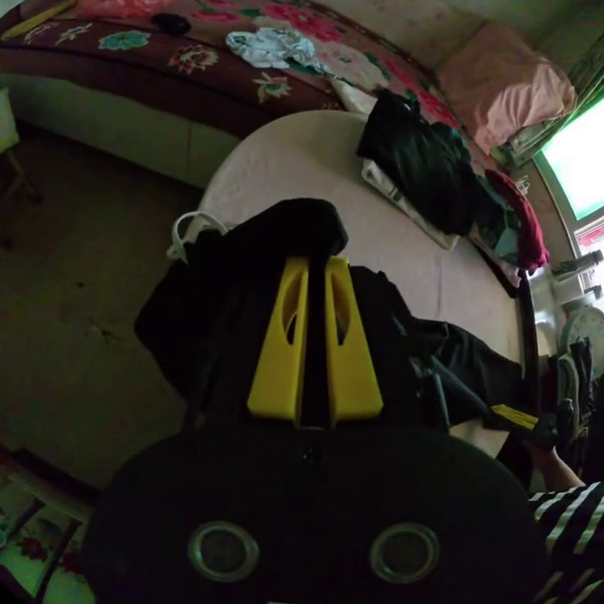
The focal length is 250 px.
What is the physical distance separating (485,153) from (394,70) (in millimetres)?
1166

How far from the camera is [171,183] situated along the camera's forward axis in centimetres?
146.5

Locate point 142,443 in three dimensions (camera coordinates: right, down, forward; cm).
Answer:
(-85.6, 79.6, 113.2)

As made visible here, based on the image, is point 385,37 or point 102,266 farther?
point 385,37

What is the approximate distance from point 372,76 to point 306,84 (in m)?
0.820

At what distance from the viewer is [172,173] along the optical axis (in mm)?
1226

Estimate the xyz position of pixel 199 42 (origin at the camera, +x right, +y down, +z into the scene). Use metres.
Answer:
(-0.499, -1.123, 0.695)

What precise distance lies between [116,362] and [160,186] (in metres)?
1.129

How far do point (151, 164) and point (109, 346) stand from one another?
1.044 meters

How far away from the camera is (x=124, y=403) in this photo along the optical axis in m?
1.149

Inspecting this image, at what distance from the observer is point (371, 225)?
69.6 centimetres

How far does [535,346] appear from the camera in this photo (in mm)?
877

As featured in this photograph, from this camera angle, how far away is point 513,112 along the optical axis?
52.77 inches

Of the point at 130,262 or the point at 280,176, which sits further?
the point at 130,262

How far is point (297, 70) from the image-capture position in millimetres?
873

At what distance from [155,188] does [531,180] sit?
3.259 meters

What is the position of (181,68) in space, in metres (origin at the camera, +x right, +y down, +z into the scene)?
(-0.501, -0.878, 0.652)

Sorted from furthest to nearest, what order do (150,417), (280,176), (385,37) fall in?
(385,37) → (150,417) → (280,176)

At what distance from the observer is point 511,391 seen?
0.788 meters

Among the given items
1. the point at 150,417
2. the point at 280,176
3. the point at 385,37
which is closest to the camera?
the point at 280,176

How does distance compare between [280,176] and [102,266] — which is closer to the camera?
[280,176]

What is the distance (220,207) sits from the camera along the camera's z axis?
1.712 ft

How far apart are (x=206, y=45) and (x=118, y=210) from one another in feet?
3.621
